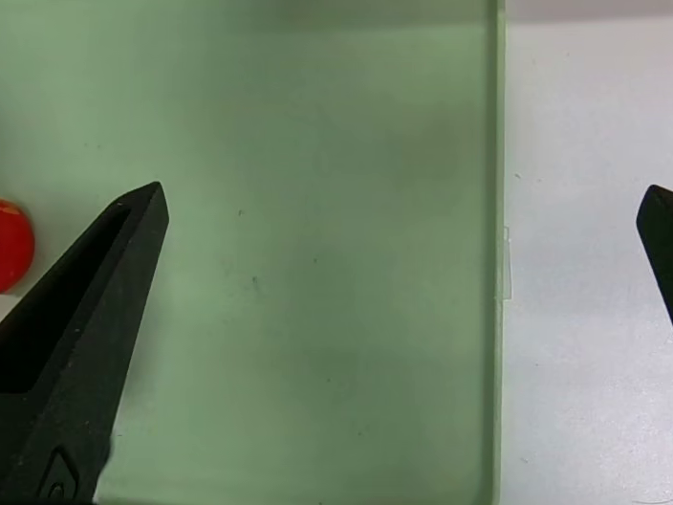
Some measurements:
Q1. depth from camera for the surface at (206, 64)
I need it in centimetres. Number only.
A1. 29.3

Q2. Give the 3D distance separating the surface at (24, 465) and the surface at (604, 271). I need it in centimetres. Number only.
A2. 23.5

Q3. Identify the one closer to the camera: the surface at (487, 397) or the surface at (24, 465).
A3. surface at (24, 465)

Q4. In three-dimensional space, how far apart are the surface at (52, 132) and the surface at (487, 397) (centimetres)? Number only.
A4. 24.4

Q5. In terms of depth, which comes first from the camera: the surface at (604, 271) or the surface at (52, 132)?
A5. surface at (604, 271)

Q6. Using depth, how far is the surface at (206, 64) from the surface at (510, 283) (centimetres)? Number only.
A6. 17.2

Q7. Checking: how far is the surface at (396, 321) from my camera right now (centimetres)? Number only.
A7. 27.2

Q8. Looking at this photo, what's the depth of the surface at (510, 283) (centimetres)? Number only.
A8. 26.3

